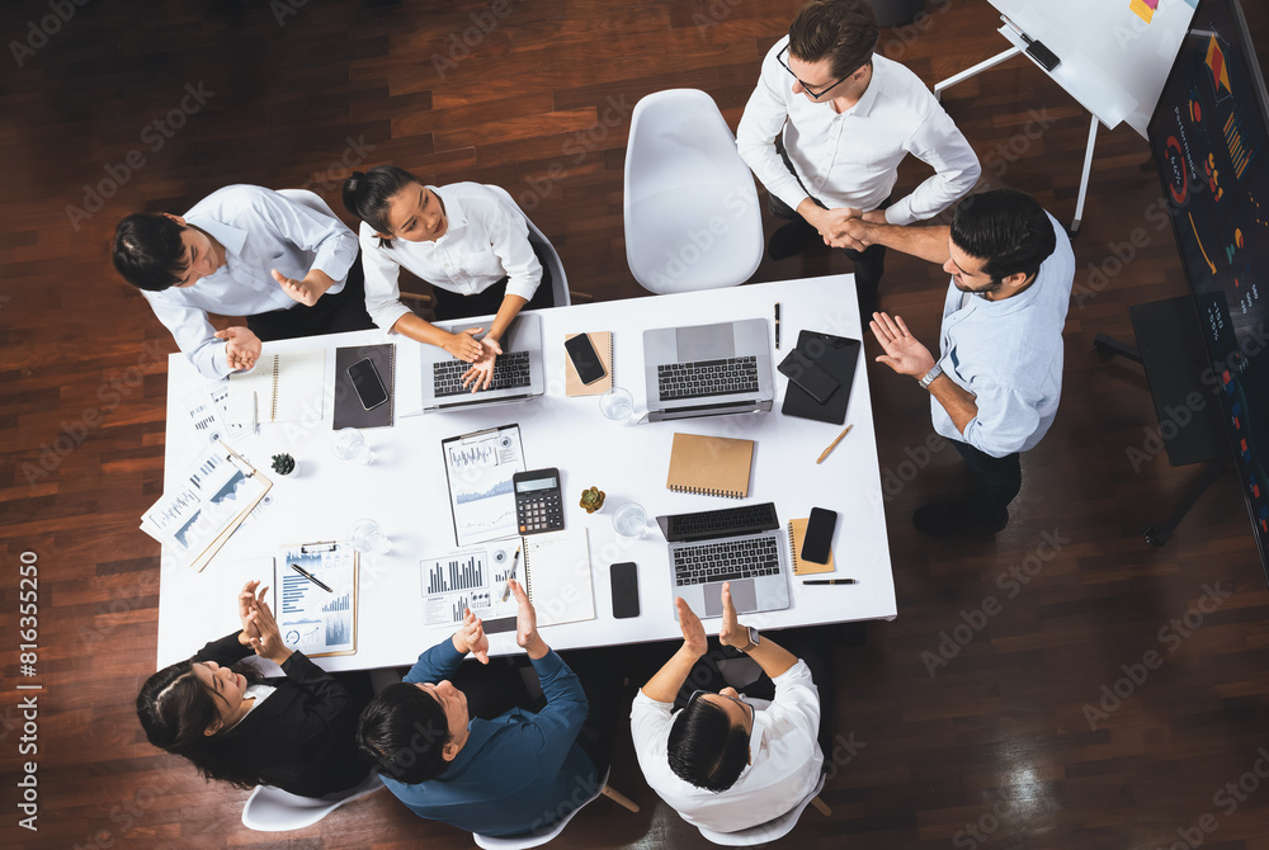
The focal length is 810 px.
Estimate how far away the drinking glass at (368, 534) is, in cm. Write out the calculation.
Opposite edges: (351, 542), (390, 542)
Real size across the line of sight ≈ 12.8 cm
Size in the image = 390 − 351 = 39 px
Depth = focal length × real size ÷ size in the image = 810 × 12.8 ÷ 39 = 265.8 cm
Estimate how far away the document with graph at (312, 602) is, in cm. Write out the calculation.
Opposite edges: (317, 542), (317, 657)
Real size across the line of sight ≈ 37.6 cm
Size in the image = 657 − 542 = 115 px
Depth = focal length × real size ÷ size in the image = 810 × 37.6 ÷ 115 = 264.8 cm
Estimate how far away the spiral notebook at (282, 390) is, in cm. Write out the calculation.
Opposite edges: (229, 383), (323, 383)
Real size across the line of sight ≈ 33.2 cm
Size in the image = 323 − 229 = 94 px
Depth = focal length × real size ÷ size in the image = 810 × 33.2 ÷ 94 = 286.1 cm
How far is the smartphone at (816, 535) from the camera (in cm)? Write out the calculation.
Opposite edges: (825, 508), (813, 563)
Real size across the line of sight ≈ 17.1 cm
Size in the image = √((825 − 813)² + (563 − 508)²) = 56 px
Depth = focal length × real size ÷ size in the image = 810 × 17.1 ÷ 56 = 247.3 cm
